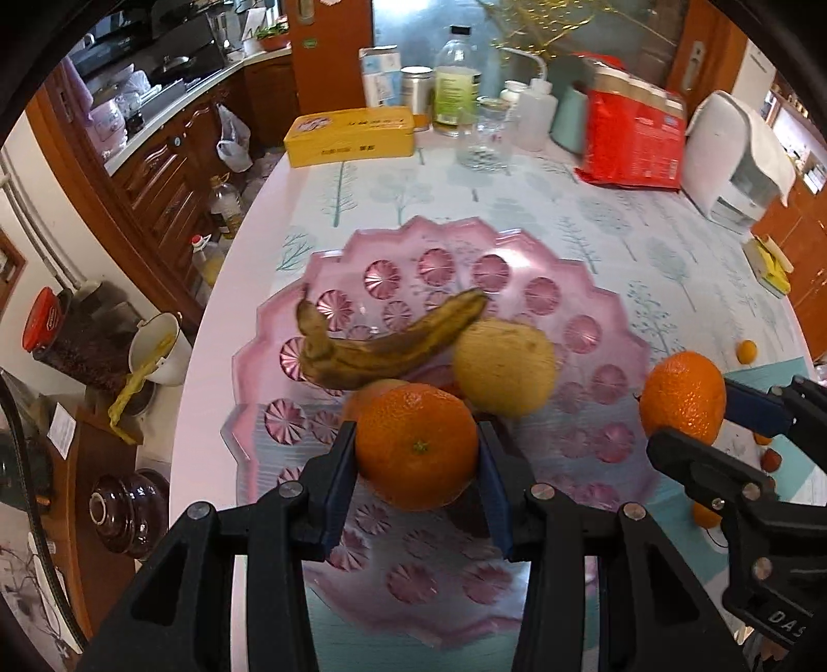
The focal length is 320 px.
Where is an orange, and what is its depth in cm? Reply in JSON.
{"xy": [417, 446], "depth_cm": 9.6}
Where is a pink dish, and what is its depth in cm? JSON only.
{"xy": [414, 575], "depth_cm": 14.6}
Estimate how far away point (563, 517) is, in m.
0.065
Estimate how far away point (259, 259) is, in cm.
29.9
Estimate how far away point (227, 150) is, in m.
1.081
